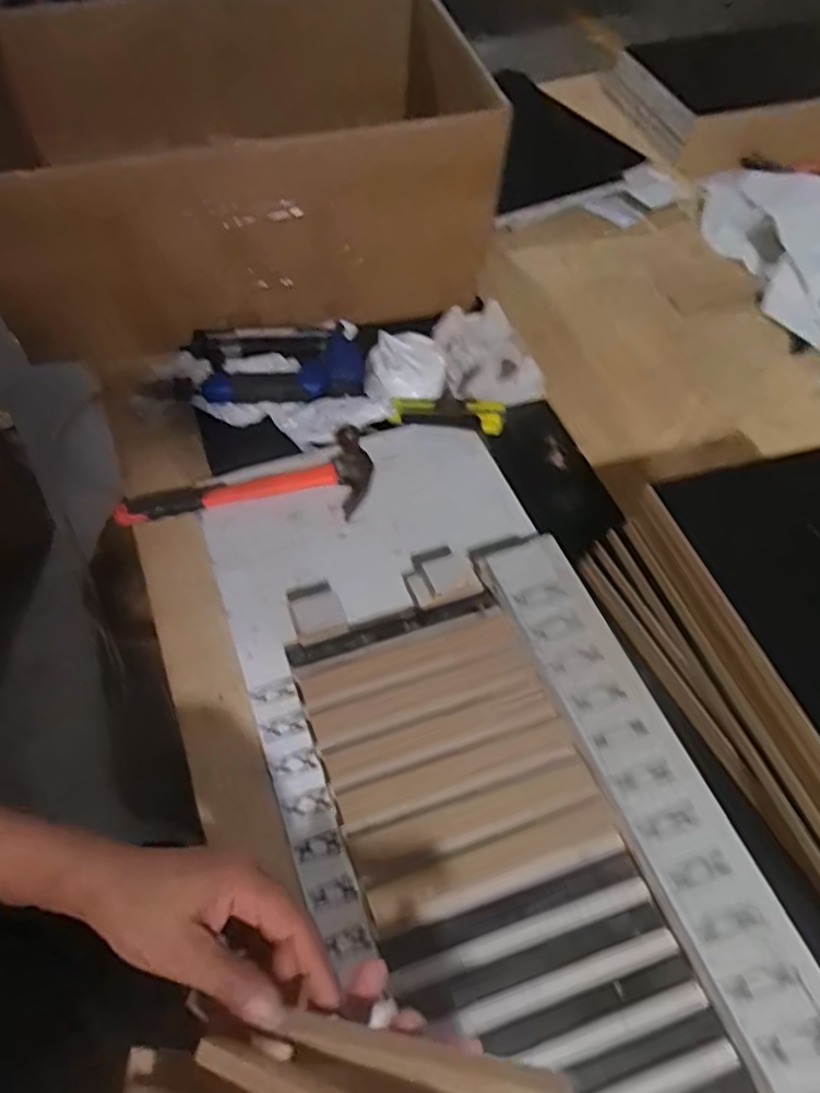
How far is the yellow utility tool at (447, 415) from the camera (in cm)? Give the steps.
Edges: (392, 406), (504, 420)
Actual size parallel to the image plane ≈ 11.8 cm
Apparent size = sqrt((504 - 392)^2 + (420 - 406)^2) = 113 px
Focal length ≈ 670 px
Distance from the camera = focal length * actual size / apparent size = 670 * 11.8 / 113 = 70.0 cm
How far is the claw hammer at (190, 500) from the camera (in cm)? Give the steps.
Edges: (119, 525), (362, 446)
Actual size parallel to the image plane ≈ 25.5 cm
Apparent size = sqrt((362 - 119)^2 + (525 - 446)^2) = 256 px
Distance from the camera = focal length * actual size / apparent size = 670 * 25.5 / 256 = 66.7 cm
